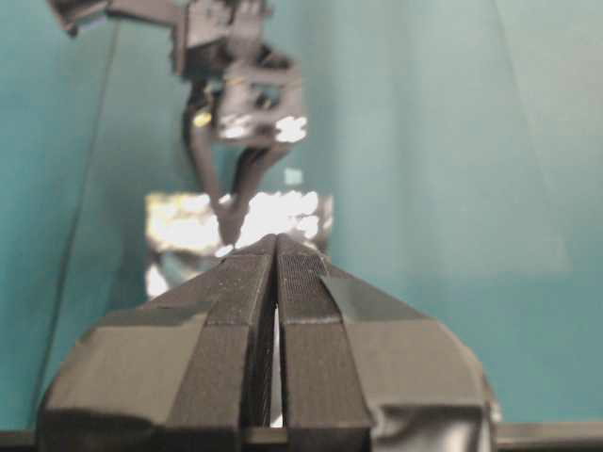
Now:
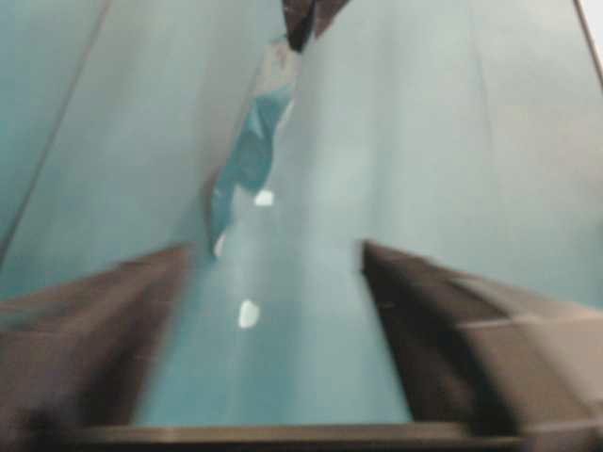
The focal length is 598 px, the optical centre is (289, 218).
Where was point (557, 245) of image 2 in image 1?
[587, 179]
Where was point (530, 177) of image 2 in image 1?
[554, 116]
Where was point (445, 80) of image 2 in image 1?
[457, 33]
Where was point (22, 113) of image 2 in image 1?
[63, 139]
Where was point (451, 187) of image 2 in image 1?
[474, 140]
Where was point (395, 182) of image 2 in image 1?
[417, 144]
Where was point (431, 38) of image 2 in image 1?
out of view
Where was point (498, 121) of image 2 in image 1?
[516, 65]
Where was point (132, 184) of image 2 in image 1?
[170, 188]
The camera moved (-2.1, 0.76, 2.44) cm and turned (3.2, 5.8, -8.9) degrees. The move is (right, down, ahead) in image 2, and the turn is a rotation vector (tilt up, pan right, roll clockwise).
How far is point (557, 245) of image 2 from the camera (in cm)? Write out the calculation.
Same point in image 1: (587, 179)
Lens distortion: small
Without the rotation = (587, 179) rotated by (-3.2, -5.8, 8.9) degrees = (515, 253)
Disparity in x = 515 − 557 = -42 px
Pixels from centre = 515 − 289 = 226 px
Depth = (focal length × move right − pixels from centre × move ahead) ÷ disparity = (598 × (-2.1) − 226 × 2.44) ÷ (-42) = (-1255.8 − 551.44) ÷ (-42) = -1807.24 ÷ (-42) = 43.0 cm
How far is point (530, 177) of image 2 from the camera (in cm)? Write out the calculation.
Same point in image 1: (554, 116)
Lens distortion: small
Without the rotation = (554, 116) rotated by (-3.2, -5.8, 8.9) degrees = (493, 189)
Disparity in x = 493 − 530 = -37 px
Pixels from centre = 493 − 289 = 204 px
Depth = (focal length × move right − pixels from centre × move ahead) ÷ disparity = (598 × (-2.1) − 204 × 2.44) ÷ (-37) = (-1255.8 − 497.76) ÷ (-37) = -1753.56 ÷ (-37) = 47.4 cm
